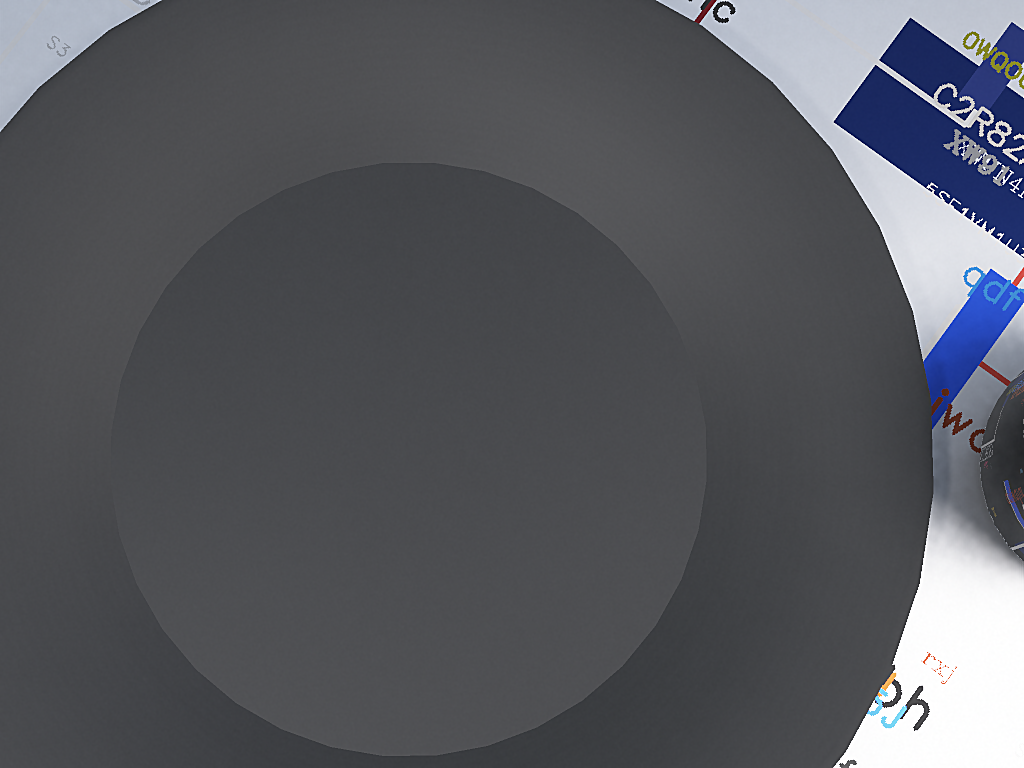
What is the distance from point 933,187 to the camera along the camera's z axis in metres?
0.701

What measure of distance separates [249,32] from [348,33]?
1.01 inches

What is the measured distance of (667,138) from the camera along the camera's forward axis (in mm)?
690

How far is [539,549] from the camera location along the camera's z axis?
2.248 ft

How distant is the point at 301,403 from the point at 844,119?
0.161 meters

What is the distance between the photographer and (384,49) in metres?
0.694

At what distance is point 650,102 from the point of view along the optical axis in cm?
69.0

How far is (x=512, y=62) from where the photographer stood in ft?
2.274

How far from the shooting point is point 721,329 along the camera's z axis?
0.689 meters

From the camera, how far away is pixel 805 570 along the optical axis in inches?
26.63

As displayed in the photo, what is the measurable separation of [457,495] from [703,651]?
7.5cm

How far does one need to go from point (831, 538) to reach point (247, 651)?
0.498ft

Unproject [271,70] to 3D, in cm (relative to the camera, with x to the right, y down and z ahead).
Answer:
(-6.3, -8.2, 69.3)

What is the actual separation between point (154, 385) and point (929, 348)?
202 mm

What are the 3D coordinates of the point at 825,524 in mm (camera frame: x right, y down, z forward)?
(80, 36, 677)

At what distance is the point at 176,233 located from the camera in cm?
69.4

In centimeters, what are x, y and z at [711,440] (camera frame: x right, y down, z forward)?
(5.2, 1.5, 68.8)

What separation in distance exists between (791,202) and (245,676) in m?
0.186
